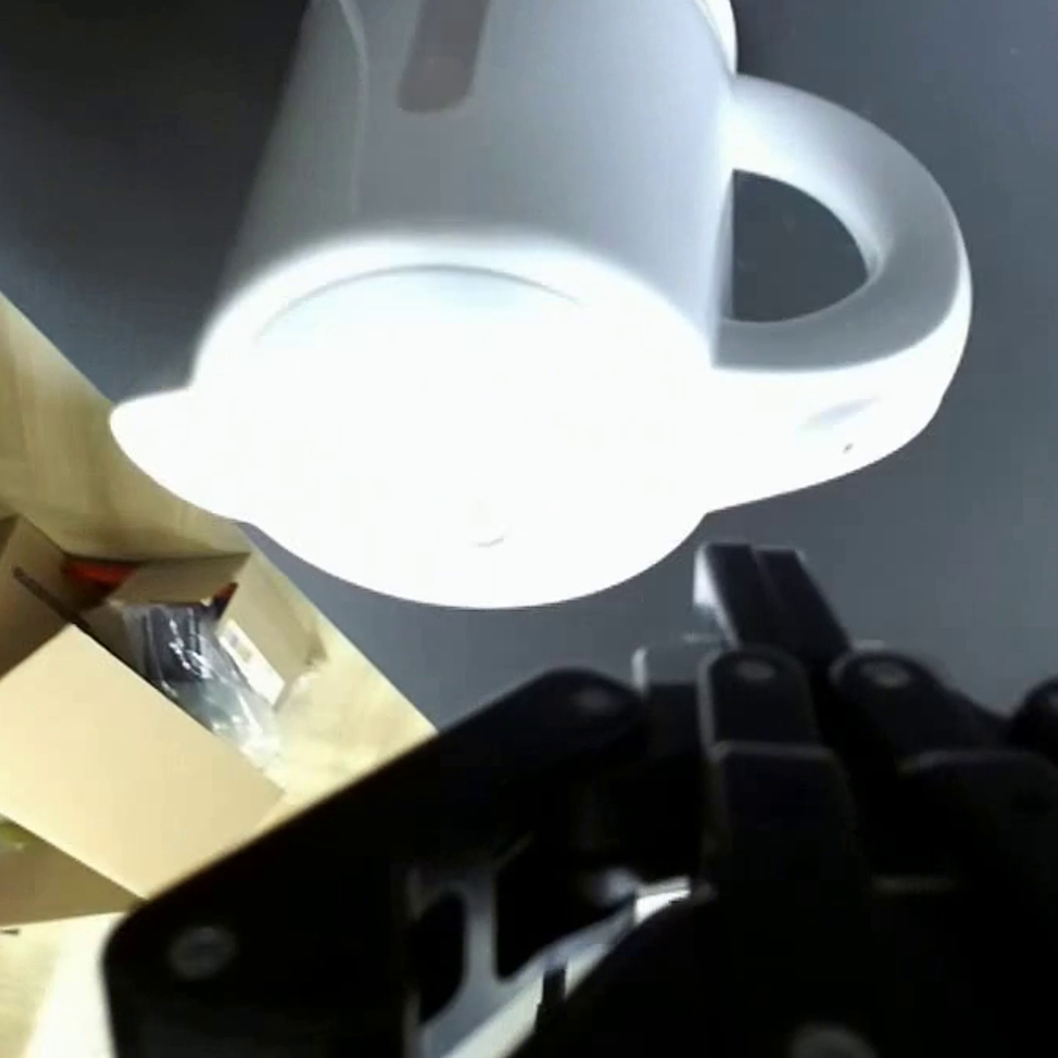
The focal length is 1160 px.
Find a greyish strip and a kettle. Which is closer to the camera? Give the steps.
Greyish strip: pixel (445, 35), depth ≈ 26.3 cm
Kettle: pixel (509, 268), depth ≈ 22.4 cm
Comparison: 22.4 < 26.3
Closer to the camera: kettle
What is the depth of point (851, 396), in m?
0.248
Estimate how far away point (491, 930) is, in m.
0.109
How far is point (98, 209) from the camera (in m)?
0.440
